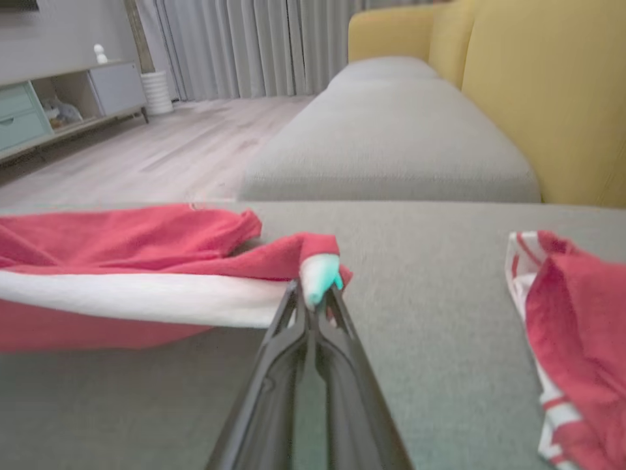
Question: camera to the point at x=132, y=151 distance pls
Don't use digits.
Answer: two hundred nine centimetres

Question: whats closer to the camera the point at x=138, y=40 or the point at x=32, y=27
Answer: the point at x=32, y=27

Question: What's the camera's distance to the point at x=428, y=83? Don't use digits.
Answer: one hundred twenty-two centimetres

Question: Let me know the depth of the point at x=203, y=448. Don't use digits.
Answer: fifteen centimetres

